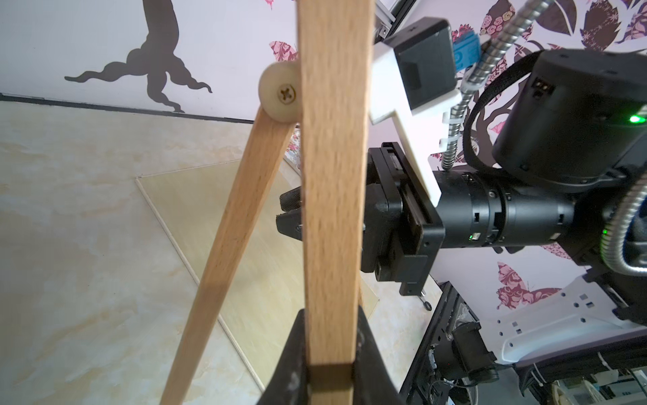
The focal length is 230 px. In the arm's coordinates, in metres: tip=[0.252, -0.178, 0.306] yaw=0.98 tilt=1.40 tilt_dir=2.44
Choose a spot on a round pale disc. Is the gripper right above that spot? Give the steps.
Round pale disc: at (280, 93)
Spot straight below the gripper: below the image
Offset right in the image ≈ -0.052 m
Offset up in the image ≈ 0.042 m
Image right, in the arm's axes = (cos(yaw), sin(yaw)) = (cos(0.98), sin(0.98)) = (0.557, 0.830)
Image up, in the arm's axes = (-sin(yaw), cos(yaw)) = (-0.830, 0.557)
Move = offset right × image right + offset up × image up = -0.052 × (0.557, 0.830) + 0.042 × (-0.830, 0.557) = (-0.064, -0.020) m
Goal = tip + move = (0.252, -0.178) + (-0.064, -0.020) = (0.188, -0.198) m
Distance to move = √((-0.064)² + (-0.020)²) = 0.067 m
Lined up (within 0.02 m)? 0.067 ≥ 0.02, so no
